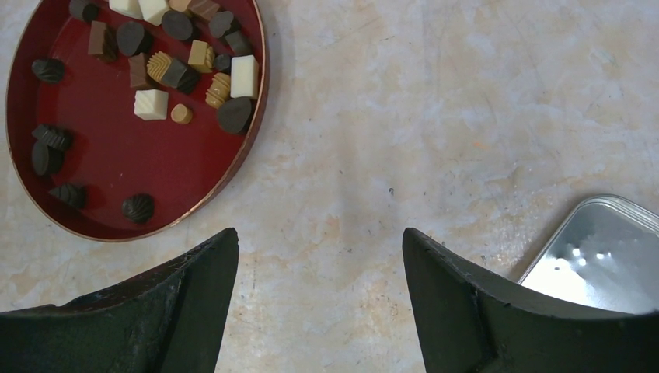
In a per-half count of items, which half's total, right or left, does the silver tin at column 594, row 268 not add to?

Left

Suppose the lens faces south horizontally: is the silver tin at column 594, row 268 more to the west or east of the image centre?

West

